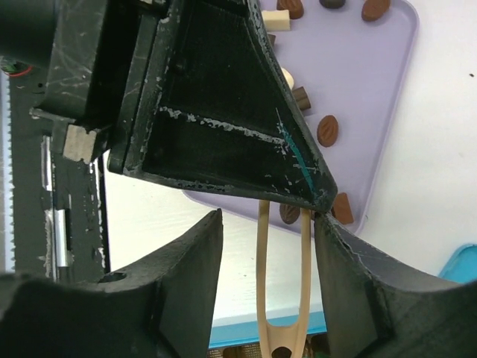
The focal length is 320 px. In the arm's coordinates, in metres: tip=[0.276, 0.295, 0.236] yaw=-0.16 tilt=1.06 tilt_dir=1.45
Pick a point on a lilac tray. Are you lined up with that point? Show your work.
Lilac tray: at (343, 55)
Spot straight below the gripper: (284, 227)
Error right in the image ≈ 0.074 m
Error up in the image ≈ 0.205 m
Image right, in the arm's axes = (cos(yaw), sin(yaw)) = (cos(-0.16), sin(-0.16)) = (0.987, -0.159)
Image up, in the arm's axes = (-sin(yaw), cos(yaw)) = (0.159, 0.987)
Move = error right · image right + error up · image up = 0.074 · (0.987, -0.159) + 0.205 · (0.159, 0.987) = (0.106, 0.191) m
Target = tip + move = (0.276, 0.295) + (0.106, 0.191) = (0.382, 0.486) m
Distance to move = √(0.106² + 0.191²) = 0.218 m
Lined up (within 0.02 m)? 0.218 ≥ 0.02, so no
